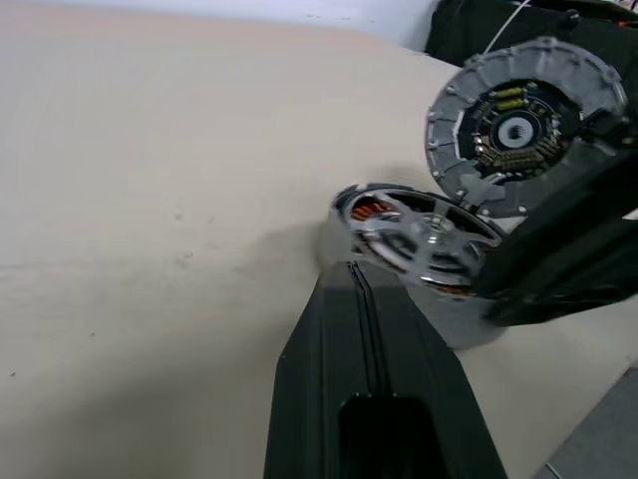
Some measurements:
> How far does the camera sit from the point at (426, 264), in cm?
15.1 cm
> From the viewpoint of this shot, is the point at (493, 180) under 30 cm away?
Yes
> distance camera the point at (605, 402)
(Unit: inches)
6.2 in
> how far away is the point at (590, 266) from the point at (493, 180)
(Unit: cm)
7.2 cm
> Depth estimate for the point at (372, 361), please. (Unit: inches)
2.4 in
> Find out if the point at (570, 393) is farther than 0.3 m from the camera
No
